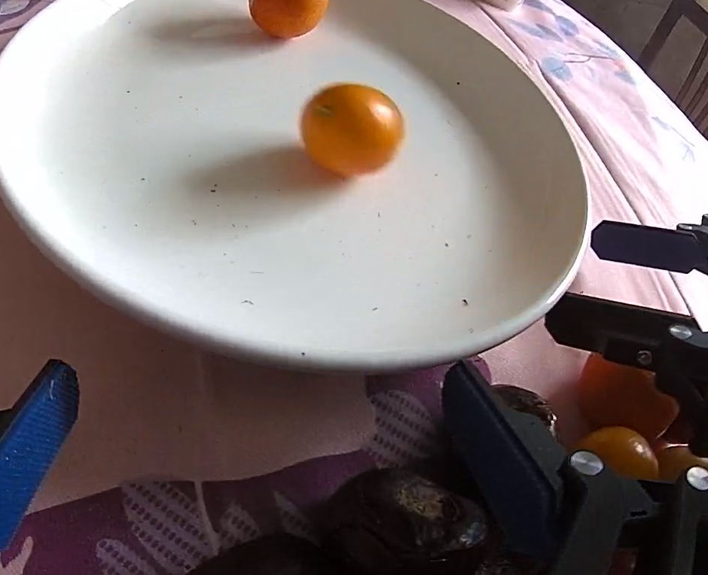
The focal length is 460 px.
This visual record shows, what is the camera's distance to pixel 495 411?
0.317 feet

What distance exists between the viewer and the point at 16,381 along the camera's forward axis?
10.8 centimetres

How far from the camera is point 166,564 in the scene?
0.100m

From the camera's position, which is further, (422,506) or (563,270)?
(563,270)

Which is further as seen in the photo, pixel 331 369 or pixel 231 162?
pixel 231 162

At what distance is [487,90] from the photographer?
225 mm

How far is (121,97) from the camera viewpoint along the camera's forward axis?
0.165 m

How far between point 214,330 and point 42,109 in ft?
0.387

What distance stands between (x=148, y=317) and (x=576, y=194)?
0.550 ft

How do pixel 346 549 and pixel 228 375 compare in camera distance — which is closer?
pixel 346 549

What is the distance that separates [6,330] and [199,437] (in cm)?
6.9

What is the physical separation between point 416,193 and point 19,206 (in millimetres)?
143

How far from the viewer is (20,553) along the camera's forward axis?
0.085 metres

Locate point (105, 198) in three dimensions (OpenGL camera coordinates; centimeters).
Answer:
(-8.3, 2.9, -13.7)

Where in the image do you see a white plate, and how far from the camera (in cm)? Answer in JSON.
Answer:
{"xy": [129, 226], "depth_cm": 13.5}

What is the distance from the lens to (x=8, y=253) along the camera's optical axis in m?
0.124

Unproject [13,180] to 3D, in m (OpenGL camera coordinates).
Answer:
(-0.092, 0.028, -0.099)

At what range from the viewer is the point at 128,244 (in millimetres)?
131
